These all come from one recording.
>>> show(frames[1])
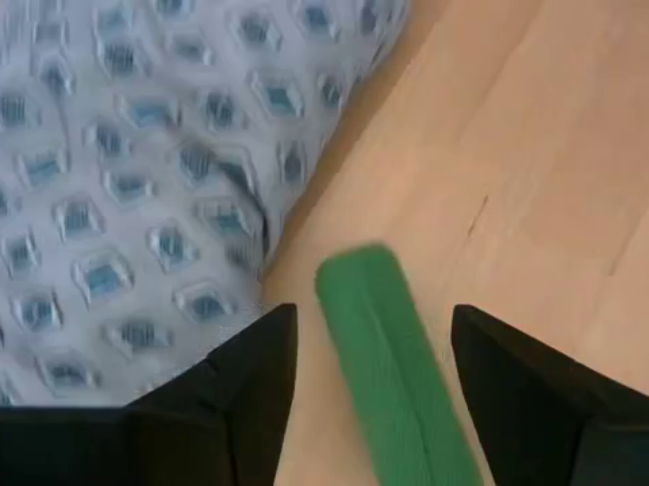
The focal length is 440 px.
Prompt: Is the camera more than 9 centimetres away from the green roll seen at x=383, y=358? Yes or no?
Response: Yes.

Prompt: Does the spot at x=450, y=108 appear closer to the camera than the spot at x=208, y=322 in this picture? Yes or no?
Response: No.

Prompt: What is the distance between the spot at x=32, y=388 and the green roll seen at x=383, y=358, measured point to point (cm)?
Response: 12.4

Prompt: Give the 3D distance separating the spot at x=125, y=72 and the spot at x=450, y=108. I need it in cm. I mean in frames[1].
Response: 15.2

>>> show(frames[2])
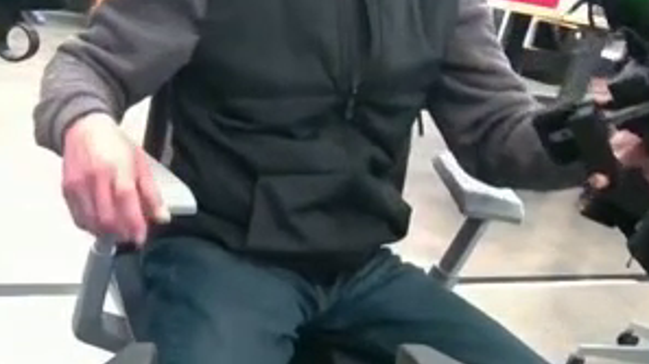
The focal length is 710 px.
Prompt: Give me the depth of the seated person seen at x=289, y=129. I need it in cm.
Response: 81.8

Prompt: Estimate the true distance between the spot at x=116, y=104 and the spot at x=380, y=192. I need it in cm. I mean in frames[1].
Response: 12.0

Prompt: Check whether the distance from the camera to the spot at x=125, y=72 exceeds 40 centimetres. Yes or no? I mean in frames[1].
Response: No.

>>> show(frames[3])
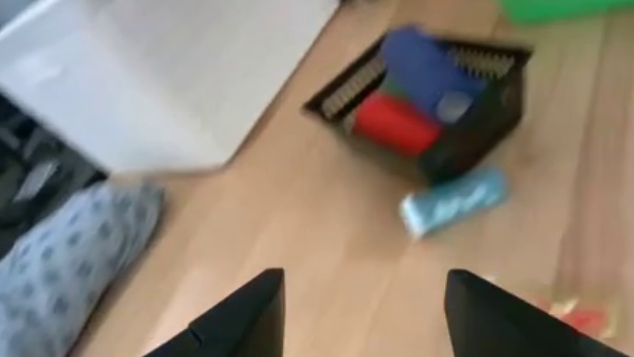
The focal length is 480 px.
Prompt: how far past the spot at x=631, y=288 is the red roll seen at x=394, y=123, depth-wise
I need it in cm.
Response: 11.3

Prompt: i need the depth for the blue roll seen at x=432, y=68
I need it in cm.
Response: 33.7

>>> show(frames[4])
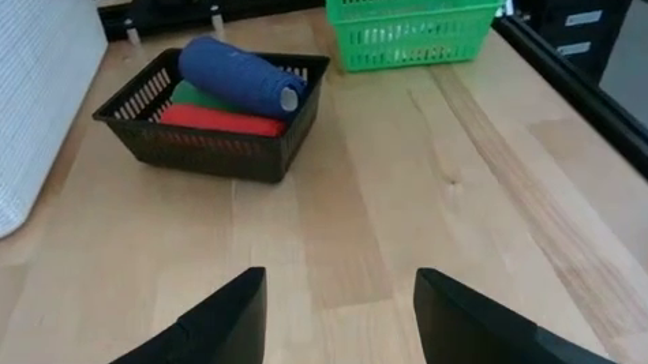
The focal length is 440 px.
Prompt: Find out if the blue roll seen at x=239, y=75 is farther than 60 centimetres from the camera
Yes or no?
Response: No.

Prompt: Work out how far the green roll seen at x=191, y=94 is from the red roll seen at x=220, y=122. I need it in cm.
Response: 5.1

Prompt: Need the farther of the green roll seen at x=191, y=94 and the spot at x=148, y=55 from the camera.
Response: spot at x=148, y=55

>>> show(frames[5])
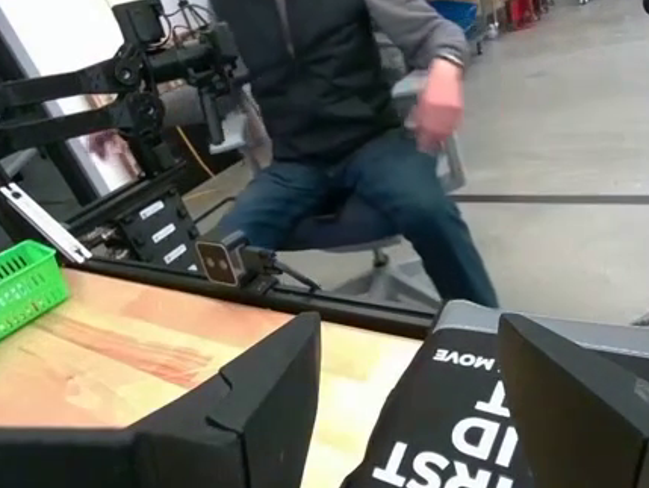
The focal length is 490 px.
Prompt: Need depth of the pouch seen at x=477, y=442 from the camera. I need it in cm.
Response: 14.7

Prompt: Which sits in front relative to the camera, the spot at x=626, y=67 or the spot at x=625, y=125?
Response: spot at x=625, y=125

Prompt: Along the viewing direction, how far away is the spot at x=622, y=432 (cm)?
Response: 6.0

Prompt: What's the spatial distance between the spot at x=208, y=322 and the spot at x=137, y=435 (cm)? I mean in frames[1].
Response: 12.9

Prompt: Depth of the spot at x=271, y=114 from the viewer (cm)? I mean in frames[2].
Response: 80.4

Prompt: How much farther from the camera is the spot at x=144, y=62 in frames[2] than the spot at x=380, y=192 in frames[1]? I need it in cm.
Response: 53.6

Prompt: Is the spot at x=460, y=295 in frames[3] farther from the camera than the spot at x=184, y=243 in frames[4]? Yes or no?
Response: No.

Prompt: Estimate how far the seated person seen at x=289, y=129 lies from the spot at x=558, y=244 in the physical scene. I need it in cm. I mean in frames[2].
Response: 288.4

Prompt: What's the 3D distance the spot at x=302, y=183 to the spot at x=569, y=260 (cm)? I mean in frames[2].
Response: 270.6

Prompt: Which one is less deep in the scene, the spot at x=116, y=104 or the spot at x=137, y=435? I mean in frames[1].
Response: spot at x=137, y=435

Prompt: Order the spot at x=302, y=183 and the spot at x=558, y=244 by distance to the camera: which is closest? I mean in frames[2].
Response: spot at x=302, y=183

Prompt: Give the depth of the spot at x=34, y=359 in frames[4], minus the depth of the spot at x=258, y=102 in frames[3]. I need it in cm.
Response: -32.3

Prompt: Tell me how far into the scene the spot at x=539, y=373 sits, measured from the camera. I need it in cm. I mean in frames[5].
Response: 8.2

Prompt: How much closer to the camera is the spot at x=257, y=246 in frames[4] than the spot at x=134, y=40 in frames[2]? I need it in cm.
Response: 45.8

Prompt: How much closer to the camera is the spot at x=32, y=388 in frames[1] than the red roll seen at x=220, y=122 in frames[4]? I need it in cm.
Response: 17.9

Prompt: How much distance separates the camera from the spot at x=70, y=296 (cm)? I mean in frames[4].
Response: 26.3

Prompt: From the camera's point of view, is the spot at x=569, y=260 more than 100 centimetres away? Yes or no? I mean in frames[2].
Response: Yes.

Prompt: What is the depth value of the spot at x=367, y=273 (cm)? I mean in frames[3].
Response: 32.1

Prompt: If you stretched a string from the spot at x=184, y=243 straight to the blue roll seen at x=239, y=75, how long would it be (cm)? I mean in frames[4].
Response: 12.8

